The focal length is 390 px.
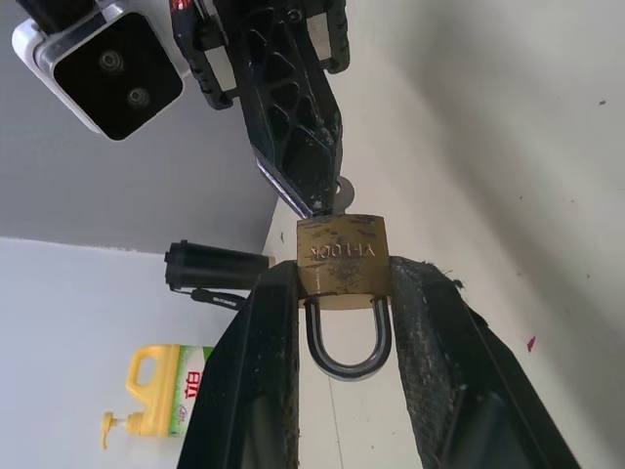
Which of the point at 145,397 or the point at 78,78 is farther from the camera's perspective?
the point at 145,397

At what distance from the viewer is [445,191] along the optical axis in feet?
0.724

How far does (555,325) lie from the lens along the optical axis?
14.2cm

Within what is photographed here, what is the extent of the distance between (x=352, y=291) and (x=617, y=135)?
0.110 metres

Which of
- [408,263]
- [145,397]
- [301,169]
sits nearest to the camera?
[408,263]

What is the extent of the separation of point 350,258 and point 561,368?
0.100m

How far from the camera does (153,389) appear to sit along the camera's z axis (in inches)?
24.48

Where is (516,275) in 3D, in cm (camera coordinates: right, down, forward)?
(8.7, 1.6, 16.3)

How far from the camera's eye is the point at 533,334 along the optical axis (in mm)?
150

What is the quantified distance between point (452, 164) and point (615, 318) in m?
0.119

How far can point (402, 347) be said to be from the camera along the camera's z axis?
0.286 ft

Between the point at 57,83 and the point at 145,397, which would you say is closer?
the point at 57,83

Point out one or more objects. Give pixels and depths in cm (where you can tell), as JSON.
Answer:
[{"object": "brass padlock", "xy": [343, 257], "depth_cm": 9.6}, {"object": "silvery shackle", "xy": [347, 343]}]

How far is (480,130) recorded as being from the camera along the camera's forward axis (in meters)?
0.197

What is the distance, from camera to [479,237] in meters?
0.189

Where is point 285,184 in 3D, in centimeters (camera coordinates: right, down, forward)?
(-0.8, -1.6, 11.8)

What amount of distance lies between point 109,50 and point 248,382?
0.135 m

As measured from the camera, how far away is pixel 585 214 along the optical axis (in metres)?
0.136
